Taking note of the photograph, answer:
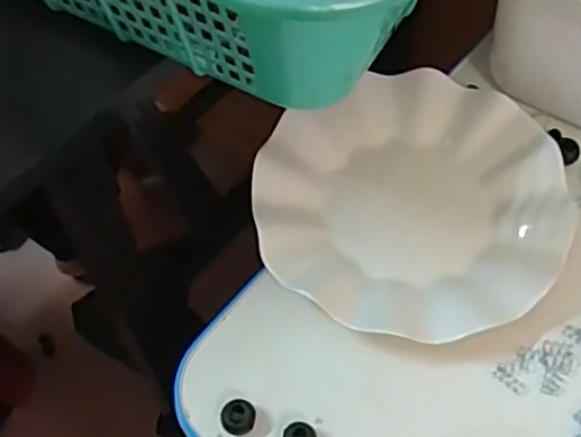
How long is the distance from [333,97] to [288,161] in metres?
0.11

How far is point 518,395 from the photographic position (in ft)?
1.19

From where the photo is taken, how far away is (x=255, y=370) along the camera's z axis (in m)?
0.37

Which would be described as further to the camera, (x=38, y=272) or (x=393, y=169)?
(x=38, y=272)

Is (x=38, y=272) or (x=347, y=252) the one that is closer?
(x=347, y=252)

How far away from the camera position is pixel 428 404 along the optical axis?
361mm

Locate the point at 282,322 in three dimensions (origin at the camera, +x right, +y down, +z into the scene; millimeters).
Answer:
(-4, 58, 383)

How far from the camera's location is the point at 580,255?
0.41m

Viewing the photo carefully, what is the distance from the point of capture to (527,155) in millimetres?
427

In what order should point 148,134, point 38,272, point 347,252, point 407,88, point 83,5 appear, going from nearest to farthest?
point 83,5, point 347,252, point 407,88, point 148,134, point 38,272

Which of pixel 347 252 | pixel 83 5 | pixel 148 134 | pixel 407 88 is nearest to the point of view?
pixel 83 5

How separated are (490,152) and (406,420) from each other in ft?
0.59

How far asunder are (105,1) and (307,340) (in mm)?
201

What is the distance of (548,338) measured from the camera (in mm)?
379

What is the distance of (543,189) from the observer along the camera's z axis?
16.31 inches

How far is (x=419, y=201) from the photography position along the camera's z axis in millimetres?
429

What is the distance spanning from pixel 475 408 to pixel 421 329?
49 mm

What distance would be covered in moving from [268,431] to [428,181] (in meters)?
0.18

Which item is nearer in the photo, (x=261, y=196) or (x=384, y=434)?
(x=384, y=434)

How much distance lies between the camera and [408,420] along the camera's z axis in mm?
357

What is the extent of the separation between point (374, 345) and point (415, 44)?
214 mm

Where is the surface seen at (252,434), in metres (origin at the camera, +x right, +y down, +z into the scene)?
(-0.020, 0.111, 0.353)

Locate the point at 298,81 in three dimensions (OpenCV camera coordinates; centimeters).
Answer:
(0.4, -6.3, 32.0)
